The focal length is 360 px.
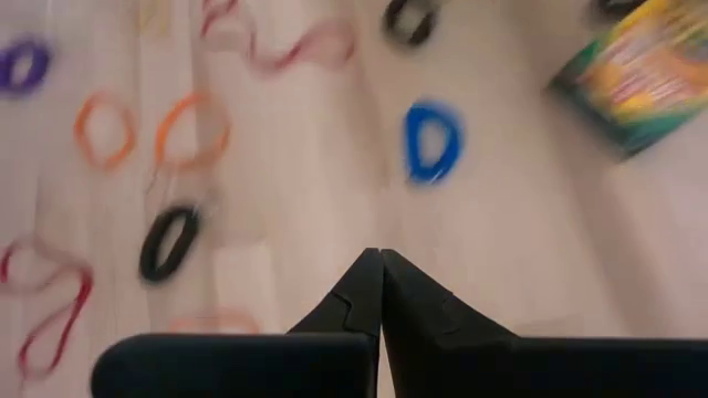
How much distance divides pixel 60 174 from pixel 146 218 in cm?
9.0

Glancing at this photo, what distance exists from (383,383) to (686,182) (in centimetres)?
22.9

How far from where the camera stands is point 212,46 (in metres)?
0.298

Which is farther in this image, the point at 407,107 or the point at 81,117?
the point at 81,117

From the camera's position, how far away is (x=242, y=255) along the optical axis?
24.9 centimetres

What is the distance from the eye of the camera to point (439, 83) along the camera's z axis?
26.4 centimetres

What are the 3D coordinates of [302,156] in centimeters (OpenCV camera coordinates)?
(-3.5, -3.3, 26.3)

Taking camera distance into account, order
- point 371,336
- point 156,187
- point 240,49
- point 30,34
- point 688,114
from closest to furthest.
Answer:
1. point 371,336
2. point 688,114
3. point 156,187
4. point 240,49
5. point 30,34

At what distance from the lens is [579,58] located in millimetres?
227

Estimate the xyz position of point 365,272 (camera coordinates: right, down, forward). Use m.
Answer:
(0.004, 0.017, 0.085)

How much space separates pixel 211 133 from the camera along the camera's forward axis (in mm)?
277

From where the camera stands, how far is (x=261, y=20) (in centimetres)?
29.9

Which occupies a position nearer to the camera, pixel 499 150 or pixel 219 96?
pixel 499 150

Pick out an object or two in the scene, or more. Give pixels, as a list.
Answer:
- blue band (429,140)

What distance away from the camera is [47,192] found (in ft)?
0.925

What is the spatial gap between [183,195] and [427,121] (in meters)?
0.188

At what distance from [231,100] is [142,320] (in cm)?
17.4

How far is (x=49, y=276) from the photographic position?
0.863ft
